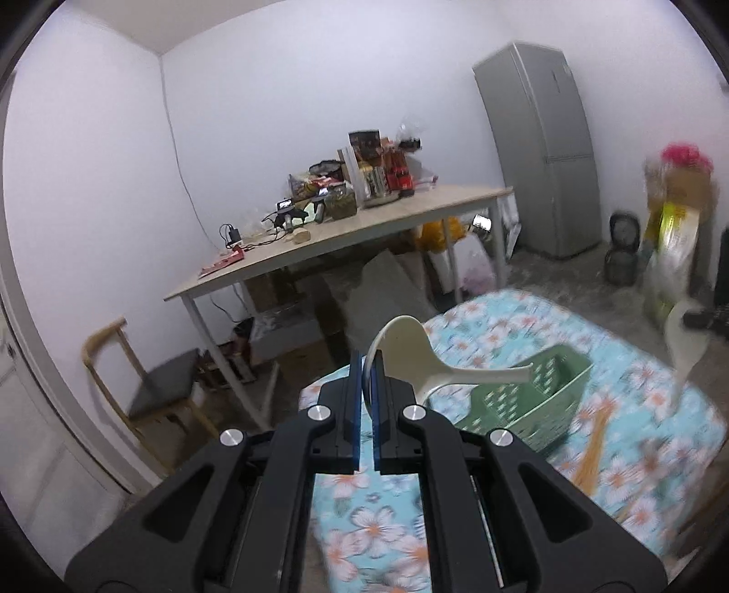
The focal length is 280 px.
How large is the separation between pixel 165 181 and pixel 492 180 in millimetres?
2591

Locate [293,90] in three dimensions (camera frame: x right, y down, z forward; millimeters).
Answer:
(-546, -1493, 1650)

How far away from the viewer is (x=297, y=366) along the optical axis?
3.622 ft

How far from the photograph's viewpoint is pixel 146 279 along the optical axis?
1193mm

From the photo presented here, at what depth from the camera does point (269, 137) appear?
69.43 inches

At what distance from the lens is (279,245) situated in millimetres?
910

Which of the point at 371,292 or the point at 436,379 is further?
the point at 371,292

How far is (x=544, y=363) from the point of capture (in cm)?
26.7

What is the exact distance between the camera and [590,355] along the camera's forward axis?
36.0 cm

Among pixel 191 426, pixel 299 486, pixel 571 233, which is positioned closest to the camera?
pixel 299 486

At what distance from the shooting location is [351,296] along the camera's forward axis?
122.1 centimetres

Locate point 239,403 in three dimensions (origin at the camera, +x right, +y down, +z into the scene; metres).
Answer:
(-0.673, 0.602, 1.296)

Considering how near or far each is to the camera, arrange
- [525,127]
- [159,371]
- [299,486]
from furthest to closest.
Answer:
[525,127]
[159,371]
[299,486]

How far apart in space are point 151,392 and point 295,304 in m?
0.765

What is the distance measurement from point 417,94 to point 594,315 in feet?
6.383

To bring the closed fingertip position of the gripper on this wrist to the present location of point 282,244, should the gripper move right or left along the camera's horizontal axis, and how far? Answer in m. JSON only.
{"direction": "left", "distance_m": 0.286}

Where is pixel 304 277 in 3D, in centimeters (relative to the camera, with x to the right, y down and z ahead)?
(-40.0, -8.1, 177.6)

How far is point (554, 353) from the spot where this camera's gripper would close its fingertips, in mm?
259

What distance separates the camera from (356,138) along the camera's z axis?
1510mm

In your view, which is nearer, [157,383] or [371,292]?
[157,383]

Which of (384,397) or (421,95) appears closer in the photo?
(384,397)

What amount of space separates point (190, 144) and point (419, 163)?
1838 mm

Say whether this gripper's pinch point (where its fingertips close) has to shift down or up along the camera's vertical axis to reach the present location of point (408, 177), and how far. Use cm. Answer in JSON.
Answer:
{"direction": "up", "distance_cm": 54.0}

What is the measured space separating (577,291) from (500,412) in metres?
1.530

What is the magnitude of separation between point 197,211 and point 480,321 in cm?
217.4

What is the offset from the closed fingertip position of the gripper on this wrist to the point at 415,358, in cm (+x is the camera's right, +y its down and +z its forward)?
(2.7, 0.2, 1.6)

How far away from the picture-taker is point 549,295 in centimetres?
139.8
